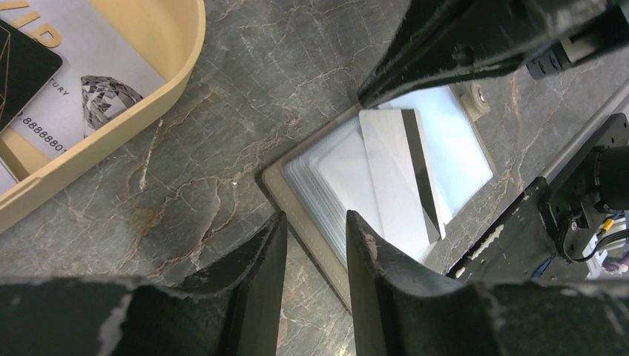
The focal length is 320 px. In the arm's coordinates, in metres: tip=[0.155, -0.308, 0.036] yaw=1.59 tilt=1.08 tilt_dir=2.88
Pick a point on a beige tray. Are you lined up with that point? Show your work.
Beige tray: at (160, 25)
Where the gripper would land, going straight down: (292, 219)
Gap right in the image ≈ -0.069 m
Gap up in the image ≈ 0.086 m
Image right, in the arm's axes = (cos(yaw), sin(yaw)) = (cos(1.59), sin(1.59)) = (-0.019, 1.000)
Image up, in the arm's axes = (-sin(yaw), cos(yaw)) = (-1.000, -0.019)
Move = gap right × image right + gap up × image up = -0.069 × (-0.019, 1.000) + 0.086 × (-1.000, -0.019) = (-0.085, -0.071) m
Goal = tip + move = (0.155, -0.308) + (-0.085, -0.071) = (0.070, -0.379) m
Length of the move = √((-0.085)² + (-0.071)²) = 0.111 m
Lined up (within 0.02 m)? 0.111 ≥ 0.02, so no
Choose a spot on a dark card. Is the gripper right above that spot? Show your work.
Dark card: at (29, 62)
Where the gripper would land, going straight down: (292, 219)
Gap right in the image ≈ -0.111 m
Gap up in the image ≈ 0.056 m
Image right, in the arm's axes = (cos(yaw), sin(yaw)) = (cos(1.59), sin(1.59)) = (-0.019, 1.000)
Image up, in the arm's axes = (-sin(yaw), cos(yaw)) = (-1.000, -0.019)
Move = gap right × image right + gap up × image up = -0.111 × (-0.019, 1.000) + 0.056 × (-1.000, -0.019) = (-0.054, -0.112) m
Goal = tip + move = (0.155, -0.308) + (-0.054, -0.112) = (0.101, -0.420) m
Length of the move = √((-0.054)² + (-0.112)²) = 0.124 m
Lined up (within 0.02 m)? 0.124 ≥ 0.02, so no
